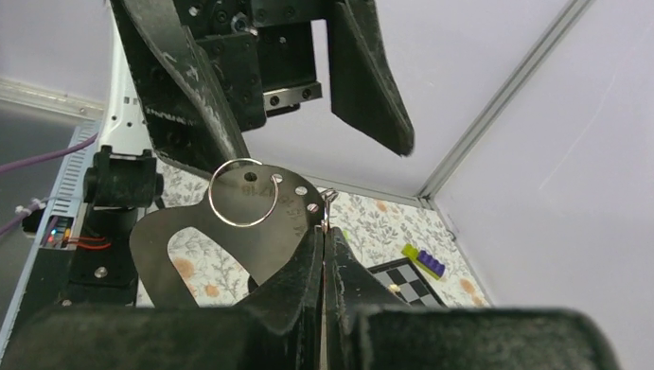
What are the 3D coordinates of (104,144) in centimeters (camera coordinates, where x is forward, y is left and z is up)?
(48.3, 26.4, 4.8)

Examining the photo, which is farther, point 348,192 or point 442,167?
point 442,167

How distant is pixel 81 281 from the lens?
50.6 centimetres

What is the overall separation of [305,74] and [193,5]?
0.07 m

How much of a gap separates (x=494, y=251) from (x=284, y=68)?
0.84 m

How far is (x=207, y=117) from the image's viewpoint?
14.9cm

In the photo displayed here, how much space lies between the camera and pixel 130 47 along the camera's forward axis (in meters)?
0.17

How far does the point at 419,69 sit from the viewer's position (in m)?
0.88

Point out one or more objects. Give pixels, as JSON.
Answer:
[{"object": "keyring", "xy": [243, 193]}]

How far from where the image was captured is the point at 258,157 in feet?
3.10

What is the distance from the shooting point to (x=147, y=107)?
7.21 inches

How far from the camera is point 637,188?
69.1 cm

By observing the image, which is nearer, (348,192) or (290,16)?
(290,16)

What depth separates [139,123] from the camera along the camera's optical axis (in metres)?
0.50

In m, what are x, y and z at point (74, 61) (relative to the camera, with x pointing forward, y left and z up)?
(0.716, 0.446, 0.219)

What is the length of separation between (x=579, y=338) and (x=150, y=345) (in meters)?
0.03

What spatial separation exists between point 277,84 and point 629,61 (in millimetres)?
792

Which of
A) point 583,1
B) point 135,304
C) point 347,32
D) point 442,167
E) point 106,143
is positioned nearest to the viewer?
point 347,32
